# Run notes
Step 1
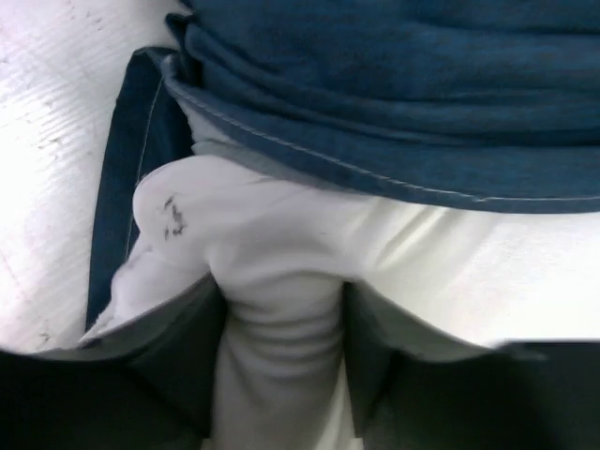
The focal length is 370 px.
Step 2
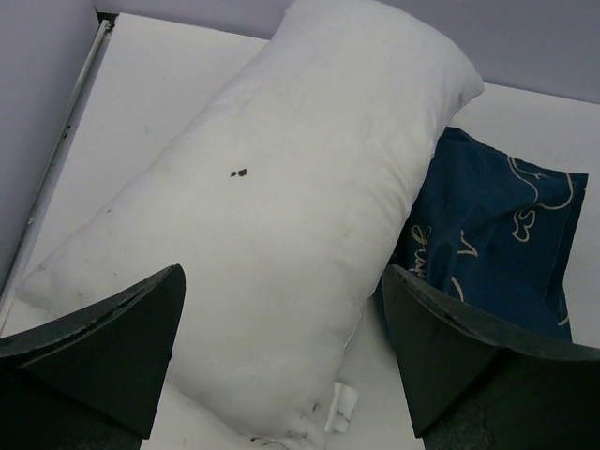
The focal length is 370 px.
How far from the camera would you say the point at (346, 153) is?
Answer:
38 centimetres
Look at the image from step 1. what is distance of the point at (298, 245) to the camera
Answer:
13 centimetres
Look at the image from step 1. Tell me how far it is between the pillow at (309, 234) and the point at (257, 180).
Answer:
3 centimetres
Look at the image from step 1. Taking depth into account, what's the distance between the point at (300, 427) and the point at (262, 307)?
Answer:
4 centimetres
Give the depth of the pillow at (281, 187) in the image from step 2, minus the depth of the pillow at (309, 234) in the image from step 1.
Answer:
23 centimetres
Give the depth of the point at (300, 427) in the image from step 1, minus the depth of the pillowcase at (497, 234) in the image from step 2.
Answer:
-43 centimetres
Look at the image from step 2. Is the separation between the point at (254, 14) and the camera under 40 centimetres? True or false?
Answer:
false
